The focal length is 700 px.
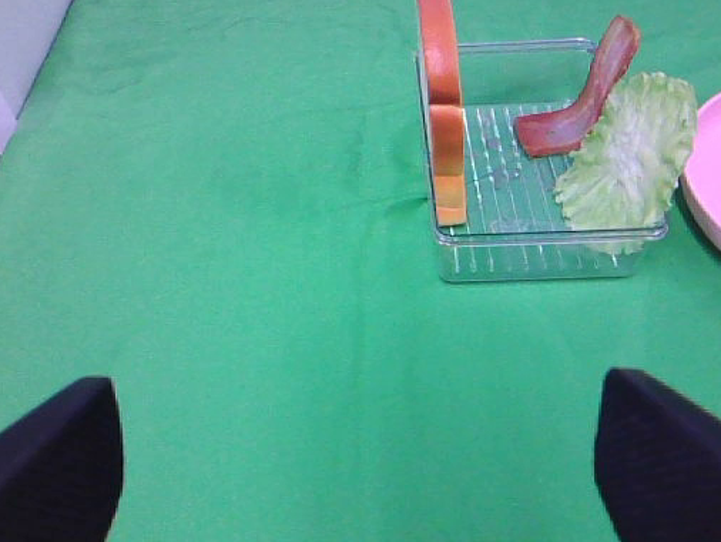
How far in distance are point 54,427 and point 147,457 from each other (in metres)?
0.300

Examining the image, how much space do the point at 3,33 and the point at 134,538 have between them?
0.404 metres

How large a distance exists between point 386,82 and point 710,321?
30.1 cm

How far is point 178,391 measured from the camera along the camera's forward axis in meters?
0.402

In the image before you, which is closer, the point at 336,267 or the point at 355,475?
the point at 355,475

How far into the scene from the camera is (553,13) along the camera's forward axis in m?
0.625

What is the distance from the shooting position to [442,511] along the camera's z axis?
35.7cm

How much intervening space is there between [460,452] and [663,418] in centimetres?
28.6

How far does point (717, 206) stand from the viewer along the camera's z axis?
18.17 inches

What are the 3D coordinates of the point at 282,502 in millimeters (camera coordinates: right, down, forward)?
(-39, 116, 362)

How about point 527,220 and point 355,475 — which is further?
point 527,220

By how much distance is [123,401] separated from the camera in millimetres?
400

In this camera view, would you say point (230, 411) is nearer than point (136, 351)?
Yes

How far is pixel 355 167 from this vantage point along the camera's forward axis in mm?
510

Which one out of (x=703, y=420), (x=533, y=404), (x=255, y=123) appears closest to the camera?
(x=703, y=420)

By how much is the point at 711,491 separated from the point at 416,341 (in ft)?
1.079

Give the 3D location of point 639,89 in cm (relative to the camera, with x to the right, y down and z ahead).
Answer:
(17.7, -11.5, 44.5)

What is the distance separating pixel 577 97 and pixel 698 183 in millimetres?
107

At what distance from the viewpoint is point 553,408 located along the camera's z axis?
0.389 metres

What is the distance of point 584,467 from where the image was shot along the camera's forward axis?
368 millimetres

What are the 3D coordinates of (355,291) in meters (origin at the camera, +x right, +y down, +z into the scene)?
(-0.003, 0.013, 0.442)

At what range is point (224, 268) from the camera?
456mm

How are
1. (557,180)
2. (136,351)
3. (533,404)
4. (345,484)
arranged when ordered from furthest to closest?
(557,180) → (136,351) → (533,404) → (345,484)
